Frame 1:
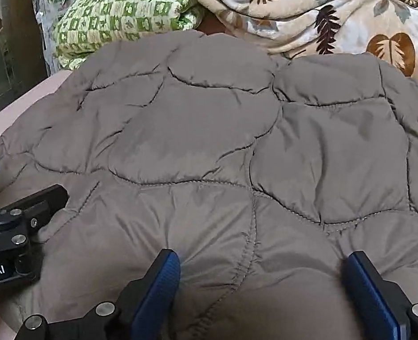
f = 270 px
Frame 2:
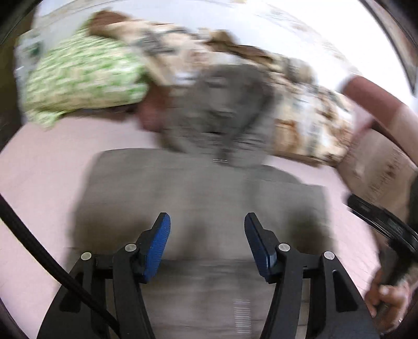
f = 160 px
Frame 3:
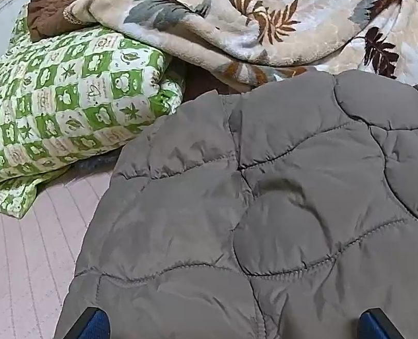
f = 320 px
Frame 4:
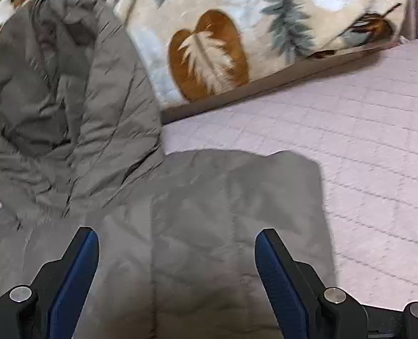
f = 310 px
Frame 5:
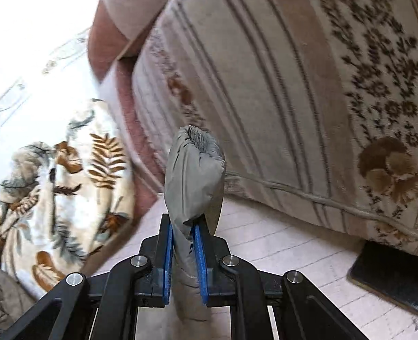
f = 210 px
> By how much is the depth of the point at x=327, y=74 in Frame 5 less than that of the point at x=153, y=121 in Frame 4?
9 inches.
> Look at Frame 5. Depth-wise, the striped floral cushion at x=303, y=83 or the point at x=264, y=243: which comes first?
The striped floral cushion at x=303, y=83.
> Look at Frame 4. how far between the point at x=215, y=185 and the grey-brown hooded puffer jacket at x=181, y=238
2 inches.
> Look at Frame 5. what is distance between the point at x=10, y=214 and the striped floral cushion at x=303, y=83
29 inches.
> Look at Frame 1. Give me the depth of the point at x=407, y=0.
17 inches.
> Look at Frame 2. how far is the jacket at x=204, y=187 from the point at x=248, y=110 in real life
9 inches.
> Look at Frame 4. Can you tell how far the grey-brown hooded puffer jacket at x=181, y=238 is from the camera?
9 inches.
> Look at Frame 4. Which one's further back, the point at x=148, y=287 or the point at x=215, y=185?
The point at x=215, y=185.
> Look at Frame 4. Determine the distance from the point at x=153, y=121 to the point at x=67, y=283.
11 inches.
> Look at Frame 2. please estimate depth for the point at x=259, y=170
15 inches.
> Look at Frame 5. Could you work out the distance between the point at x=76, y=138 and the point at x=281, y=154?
21 inches.
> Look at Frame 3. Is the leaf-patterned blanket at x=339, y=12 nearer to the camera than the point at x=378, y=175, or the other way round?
The point at x=378, y=175.
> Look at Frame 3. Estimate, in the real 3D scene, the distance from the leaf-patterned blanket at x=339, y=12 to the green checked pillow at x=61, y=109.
17 inches.
